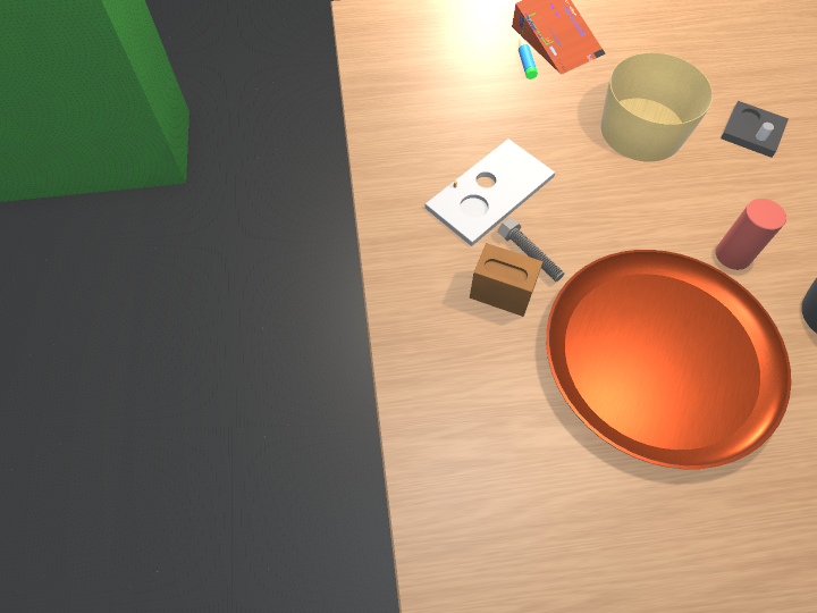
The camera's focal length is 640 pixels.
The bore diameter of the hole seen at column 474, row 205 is 4 cm.
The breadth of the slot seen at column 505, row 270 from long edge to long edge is 2 cm.
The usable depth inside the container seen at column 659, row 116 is 7 cm.
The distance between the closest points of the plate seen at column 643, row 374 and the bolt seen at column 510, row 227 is 1 cm.
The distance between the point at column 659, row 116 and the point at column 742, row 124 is 11 cm.
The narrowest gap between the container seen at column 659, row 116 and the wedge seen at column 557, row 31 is 9 cm.
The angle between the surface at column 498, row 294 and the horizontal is 90 degrees.
